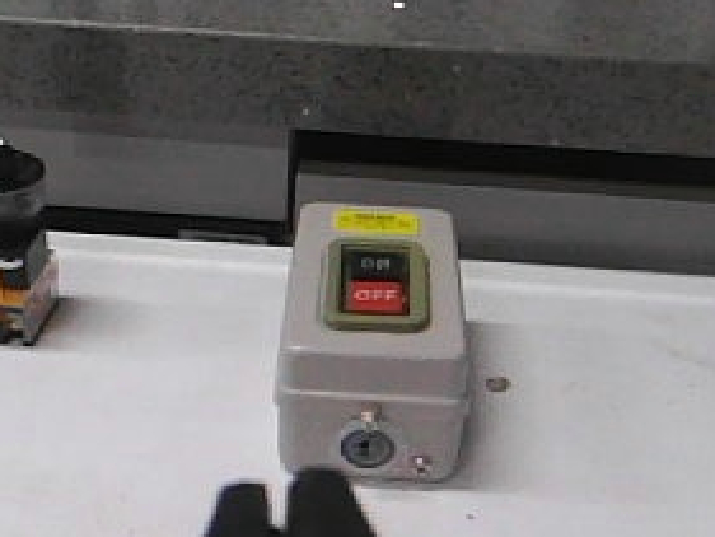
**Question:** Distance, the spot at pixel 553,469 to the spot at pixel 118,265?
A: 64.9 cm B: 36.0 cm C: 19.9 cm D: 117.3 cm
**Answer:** C

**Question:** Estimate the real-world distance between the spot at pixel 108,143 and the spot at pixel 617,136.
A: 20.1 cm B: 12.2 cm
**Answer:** A

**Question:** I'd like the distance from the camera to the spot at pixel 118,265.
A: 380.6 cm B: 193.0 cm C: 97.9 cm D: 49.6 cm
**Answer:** D

